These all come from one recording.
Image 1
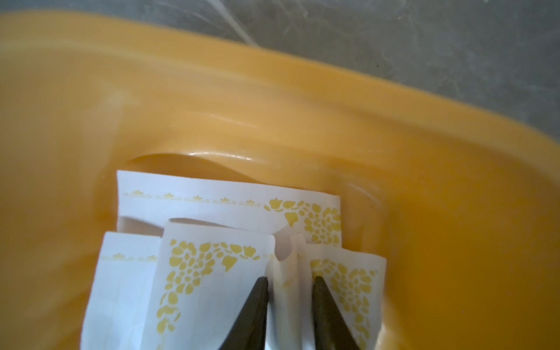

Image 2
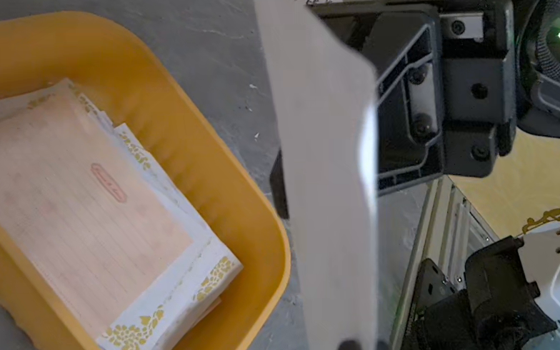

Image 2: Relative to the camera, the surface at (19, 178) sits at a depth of 331 millimeters.
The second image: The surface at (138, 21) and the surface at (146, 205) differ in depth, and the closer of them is the surface at (146, 205).
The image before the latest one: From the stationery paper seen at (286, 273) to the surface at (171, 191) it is 63 millimeters.
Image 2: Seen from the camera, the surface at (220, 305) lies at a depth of 383 millimeters.
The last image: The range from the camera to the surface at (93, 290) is 329 millimeters.
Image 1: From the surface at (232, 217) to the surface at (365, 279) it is 68 millimeters.
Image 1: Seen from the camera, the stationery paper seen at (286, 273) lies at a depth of 87 millimeters.
